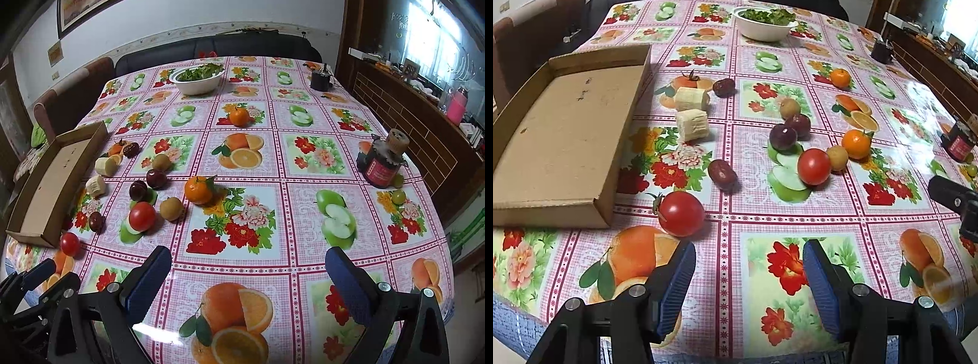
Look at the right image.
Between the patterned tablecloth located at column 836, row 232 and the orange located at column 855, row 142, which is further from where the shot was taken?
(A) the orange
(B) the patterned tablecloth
A
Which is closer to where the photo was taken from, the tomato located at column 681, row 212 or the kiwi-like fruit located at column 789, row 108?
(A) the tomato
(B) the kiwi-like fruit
A
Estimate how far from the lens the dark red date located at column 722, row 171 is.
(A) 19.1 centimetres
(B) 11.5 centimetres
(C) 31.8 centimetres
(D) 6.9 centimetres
A
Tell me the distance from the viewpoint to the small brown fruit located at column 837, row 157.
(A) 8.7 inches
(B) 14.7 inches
A
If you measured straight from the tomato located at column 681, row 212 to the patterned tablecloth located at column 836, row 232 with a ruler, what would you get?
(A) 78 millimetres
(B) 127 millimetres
B
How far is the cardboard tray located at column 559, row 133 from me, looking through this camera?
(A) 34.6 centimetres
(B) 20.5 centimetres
B
